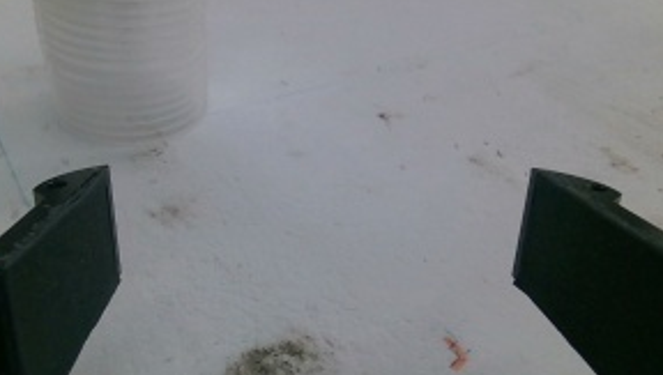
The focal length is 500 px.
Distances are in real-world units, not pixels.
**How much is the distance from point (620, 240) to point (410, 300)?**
It comes to 3.7 inches.

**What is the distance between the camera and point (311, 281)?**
Depth: 6.6 inches.

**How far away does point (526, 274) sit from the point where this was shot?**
Roughly 4.3 inches from the viewpoint.

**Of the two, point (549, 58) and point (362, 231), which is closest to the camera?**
Should be point (362, 231).

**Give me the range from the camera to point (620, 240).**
I'd estimate 3.3 inches.

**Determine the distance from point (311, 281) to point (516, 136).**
They're about 6.0 inches apart.

